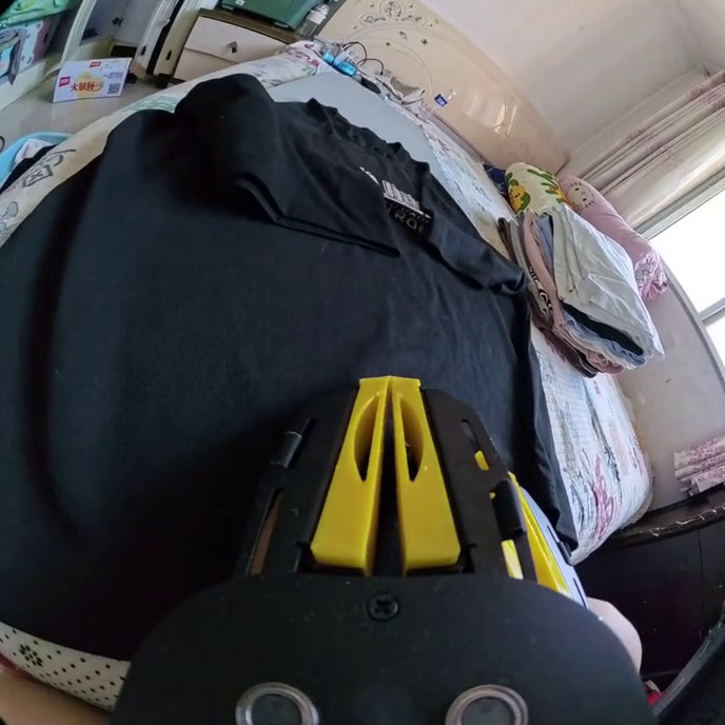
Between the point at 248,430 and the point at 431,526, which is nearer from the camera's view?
the point at 431,526

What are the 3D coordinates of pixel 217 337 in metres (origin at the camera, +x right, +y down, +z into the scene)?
(-0.075, -0.013, 0.144)

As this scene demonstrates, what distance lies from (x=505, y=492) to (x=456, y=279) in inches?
12.71

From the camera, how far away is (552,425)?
1.224 feet

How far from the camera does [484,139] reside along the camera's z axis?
1.644 m

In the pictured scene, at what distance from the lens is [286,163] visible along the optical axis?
0.222 meters

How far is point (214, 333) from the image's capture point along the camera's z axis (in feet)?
0.473

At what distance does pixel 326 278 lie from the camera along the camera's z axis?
213mm

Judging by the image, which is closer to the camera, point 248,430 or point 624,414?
point 248,430

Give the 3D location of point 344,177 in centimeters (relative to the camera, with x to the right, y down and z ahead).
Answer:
(-2.3, -19.6, 28.0)

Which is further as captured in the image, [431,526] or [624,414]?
[624,414]

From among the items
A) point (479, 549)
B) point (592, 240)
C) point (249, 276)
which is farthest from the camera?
point (592, 240)

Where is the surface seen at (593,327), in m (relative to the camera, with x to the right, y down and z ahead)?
(0.482, -0.080, 0.498)

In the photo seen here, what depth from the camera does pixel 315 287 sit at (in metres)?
0.202

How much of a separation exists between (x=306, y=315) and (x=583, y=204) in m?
1.749

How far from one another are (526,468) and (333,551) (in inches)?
9.32

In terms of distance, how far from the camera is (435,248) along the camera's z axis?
0.342 m

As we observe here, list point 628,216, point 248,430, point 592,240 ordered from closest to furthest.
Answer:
point 248,430 < point 592,240 < point 628,216

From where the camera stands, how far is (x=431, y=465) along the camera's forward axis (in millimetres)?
82

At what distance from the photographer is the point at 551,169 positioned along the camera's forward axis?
1.766 metres

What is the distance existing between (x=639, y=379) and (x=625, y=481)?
103.1 centimetres

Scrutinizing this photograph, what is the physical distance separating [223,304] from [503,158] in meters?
2.444

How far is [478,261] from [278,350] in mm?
332
